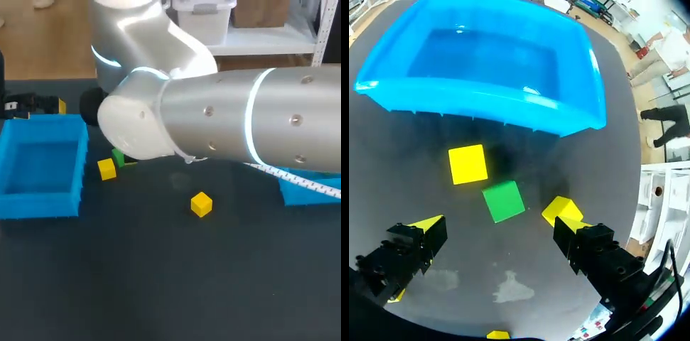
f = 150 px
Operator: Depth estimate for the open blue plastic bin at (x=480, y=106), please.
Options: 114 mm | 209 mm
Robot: 114 mm
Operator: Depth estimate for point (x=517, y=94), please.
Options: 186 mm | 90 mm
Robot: 90 mm
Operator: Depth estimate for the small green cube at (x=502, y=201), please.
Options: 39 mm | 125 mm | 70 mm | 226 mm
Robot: 125 mm
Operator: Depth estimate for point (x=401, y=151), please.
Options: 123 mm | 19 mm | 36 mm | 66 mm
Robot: 123 mm
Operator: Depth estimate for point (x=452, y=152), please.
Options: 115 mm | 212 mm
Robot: 115 mm
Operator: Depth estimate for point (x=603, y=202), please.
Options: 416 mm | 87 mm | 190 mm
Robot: 190 mm
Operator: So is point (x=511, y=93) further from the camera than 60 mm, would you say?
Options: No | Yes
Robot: Yes
